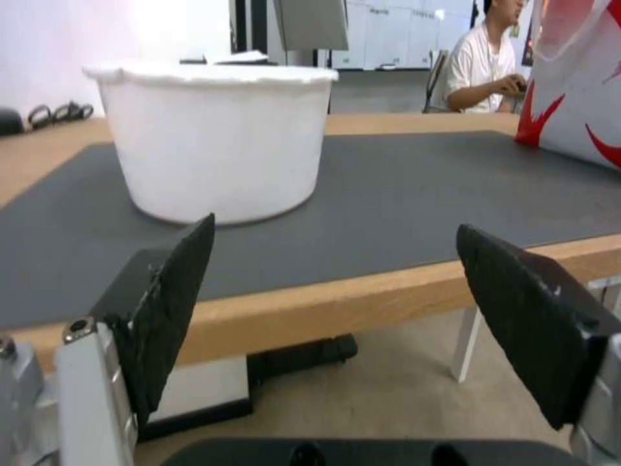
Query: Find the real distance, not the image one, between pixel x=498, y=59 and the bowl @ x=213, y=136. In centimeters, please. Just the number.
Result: 241.7
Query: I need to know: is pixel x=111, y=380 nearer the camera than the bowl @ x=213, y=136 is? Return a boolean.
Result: True
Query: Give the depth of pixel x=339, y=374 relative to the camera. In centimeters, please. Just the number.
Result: 121.6
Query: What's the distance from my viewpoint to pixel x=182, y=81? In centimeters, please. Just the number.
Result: 20.3
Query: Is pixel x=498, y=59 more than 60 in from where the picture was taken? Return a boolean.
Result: True
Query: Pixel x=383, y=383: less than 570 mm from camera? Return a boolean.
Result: False
